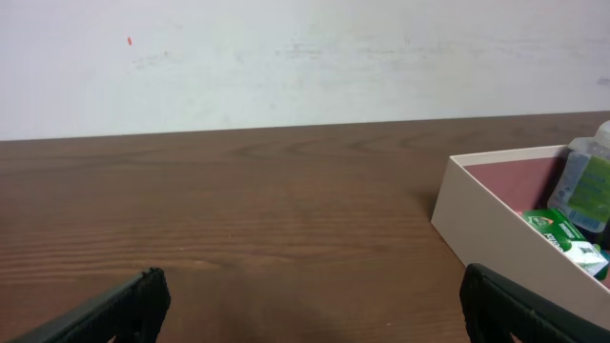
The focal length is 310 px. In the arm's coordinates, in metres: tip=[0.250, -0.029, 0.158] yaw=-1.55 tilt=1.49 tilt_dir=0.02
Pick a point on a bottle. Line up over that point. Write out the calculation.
Bottle: pixel (581, 193)
Spot straight below the gripper: below the image
Error right in the image ≈ 0.292 m
Error up in the image ≈ 0.201 m
Image right, in the arm's axes = (cos(yaw), sin(yaw)) = (cos(-1.55), sin(-1.55)) = (0.021, -1.000)
Image up, in the arm's axes = (-sin(yaw), cos(yaw)) = (1.000, 0.021)
Move = error right × image right + error up × image up = 0.292 × (0.021, -1.000) + 0.201 × (1.000, 0.021) = (0.207, -0.288) m
Target = tip + move = (0.250, -0.029) + (0.207, -0.288) = (0.457, -0.317) m
Distance to move = √(0.207² + (-0.288)²) = 0.355 m
Lined up before moving (within 0.02 m)? 0.355 ≥ 0.02, so no
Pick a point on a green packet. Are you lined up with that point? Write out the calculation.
Green packet: pixel (547, 220)
Spot straight below the gripper: below the image
Error right in the image ≈ 0.256 m
Error up in the image ≈ 0.186 m
Image right, in the arm's axes = (cos(yaw), sin(yaw)) = (cos(-1.55), sin(-1.55)) = (0.021, -1.000)
Image up, in the arm's axes = (-sin(yaw), cos(yaw)) = (1.000, 0.021)
Move = error right × image right + error up × image up = 0.256 × (0.021, -1.000) + 0.186 × (1.000, 0.021) = (0.191, -0.252) m
Target = tip + move = (0.250, -0.029) + (0.191, -0.252) = (0.441, -0.281) m
Distance to move = √(0.191² + (-0.252)²) = 0.316 m
Lined up (within 0.02 m)? 0.316 ≥ 0.02, so no
